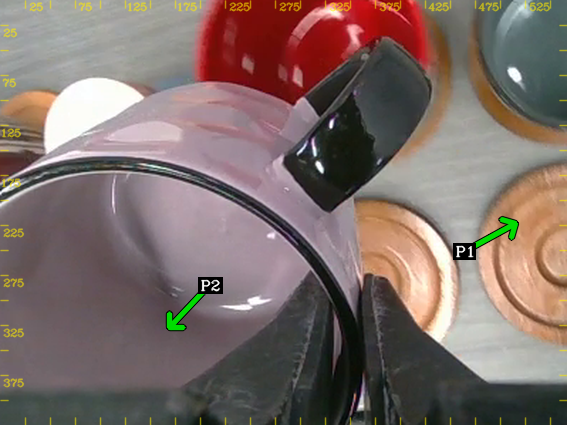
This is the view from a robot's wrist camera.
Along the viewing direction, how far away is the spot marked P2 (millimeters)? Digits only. 184
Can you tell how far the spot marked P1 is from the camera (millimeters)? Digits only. 354
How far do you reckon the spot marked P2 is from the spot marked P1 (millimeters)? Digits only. 243
